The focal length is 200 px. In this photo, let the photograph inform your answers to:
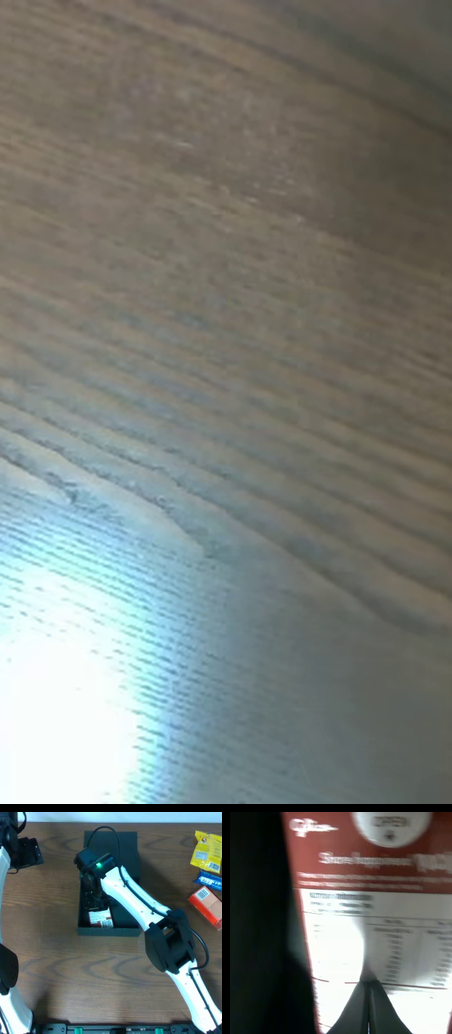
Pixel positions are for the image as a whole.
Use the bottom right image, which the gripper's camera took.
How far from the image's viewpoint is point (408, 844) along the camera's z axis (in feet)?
0.223

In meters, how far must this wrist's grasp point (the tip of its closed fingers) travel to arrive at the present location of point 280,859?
0.081

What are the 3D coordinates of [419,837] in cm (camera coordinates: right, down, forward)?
(2.7, -3.0, 6.6)

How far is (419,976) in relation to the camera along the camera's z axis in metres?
0.091

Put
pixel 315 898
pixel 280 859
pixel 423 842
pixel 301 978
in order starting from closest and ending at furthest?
pixel 423 842 < pixel 315 898 < pixel 280 859 < pixel 301 978

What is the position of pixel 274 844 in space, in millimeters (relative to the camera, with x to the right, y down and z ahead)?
(-33, -39, 104)

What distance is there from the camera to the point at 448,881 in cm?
7.0

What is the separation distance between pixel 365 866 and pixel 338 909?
0.021m

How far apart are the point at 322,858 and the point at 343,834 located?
12mm

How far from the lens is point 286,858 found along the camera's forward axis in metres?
0.108

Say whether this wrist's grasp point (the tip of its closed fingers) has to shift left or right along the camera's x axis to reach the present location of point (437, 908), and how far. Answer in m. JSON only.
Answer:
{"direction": "right", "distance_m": 0.027}

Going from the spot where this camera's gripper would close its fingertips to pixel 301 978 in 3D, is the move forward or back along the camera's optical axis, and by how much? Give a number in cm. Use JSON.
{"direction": "forward", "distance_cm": 5.0}

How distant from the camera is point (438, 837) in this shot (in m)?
0.065

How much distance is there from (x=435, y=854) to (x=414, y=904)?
0.066 feet

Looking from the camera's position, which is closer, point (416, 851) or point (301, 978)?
point (416, 851)

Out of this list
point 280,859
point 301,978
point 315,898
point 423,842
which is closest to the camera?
point 423,842

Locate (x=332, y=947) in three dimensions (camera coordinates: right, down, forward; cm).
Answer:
(-0.4, 1.1, 9.5)

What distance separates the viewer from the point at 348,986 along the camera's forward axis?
10.2 cm

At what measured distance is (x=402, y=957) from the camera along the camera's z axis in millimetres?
88

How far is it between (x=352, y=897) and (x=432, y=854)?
0.034 m

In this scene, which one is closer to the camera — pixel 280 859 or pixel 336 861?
pixel 336 861

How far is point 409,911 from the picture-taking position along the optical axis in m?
0.078

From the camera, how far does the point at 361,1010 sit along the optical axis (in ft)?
0.219

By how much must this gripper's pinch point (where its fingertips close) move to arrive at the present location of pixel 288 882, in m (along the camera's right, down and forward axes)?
(-0.040, -0.057, 0.019)

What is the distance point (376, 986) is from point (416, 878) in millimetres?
48

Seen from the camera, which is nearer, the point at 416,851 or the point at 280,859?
the point at 416,851
